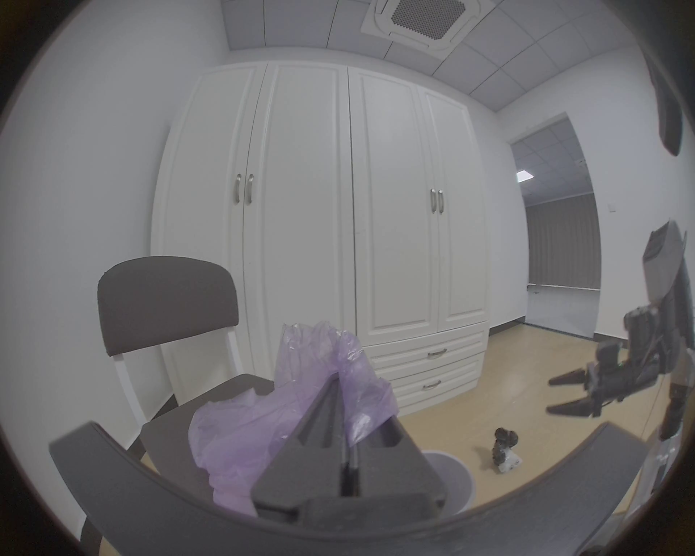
Straight-line distance, point column 404, row 354 to point column 196, row 312?
A: 36.8 cm B: 343.0 cm C: 162.9 cm D: 77.4 cm
D
What's the camera's distance to point column 404, row 354?
A: 315.3 cm B: 196.7 cm C: 122.7 cm D: 76.6 cm
D
what is distance of point column 492, row 188 to the camera
A: 159.0 cm B: 87.9 cm C: 48.6 cm D: 287.6 cm
A
Find the depth of point column 196, row 312.
A: 40.5 cm B: 24.5 cm
A
